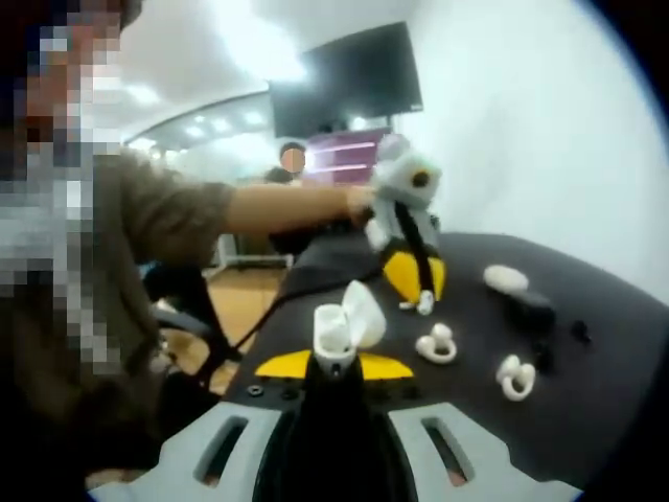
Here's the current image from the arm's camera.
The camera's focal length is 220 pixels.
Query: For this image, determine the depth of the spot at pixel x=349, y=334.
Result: That's 0.107 m.
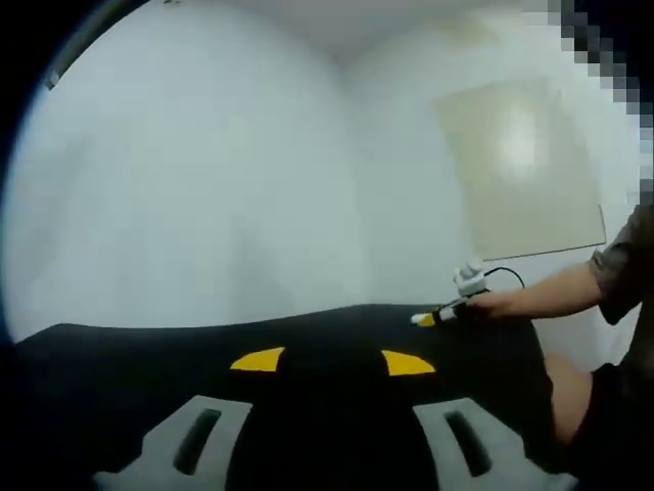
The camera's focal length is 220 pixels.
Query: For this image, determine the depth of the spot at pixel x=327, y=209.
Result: That's 0.851 m.
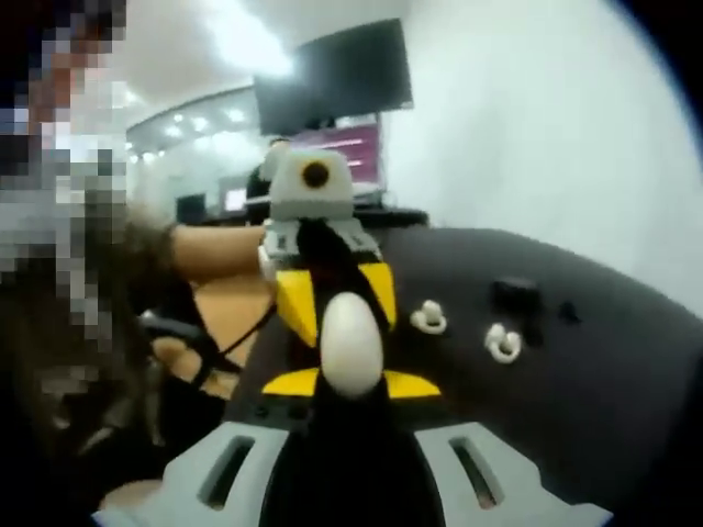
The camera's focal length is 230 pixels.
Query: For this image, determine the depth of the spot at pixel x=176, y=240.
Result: That's 0.274 m.
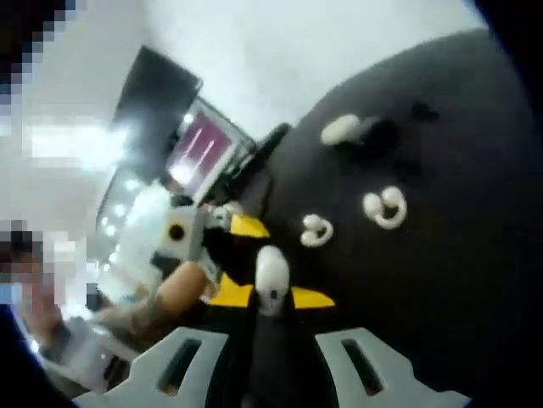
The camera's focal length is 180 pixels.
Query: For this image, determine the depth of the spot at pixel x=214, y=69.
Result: That's 0.990 m.
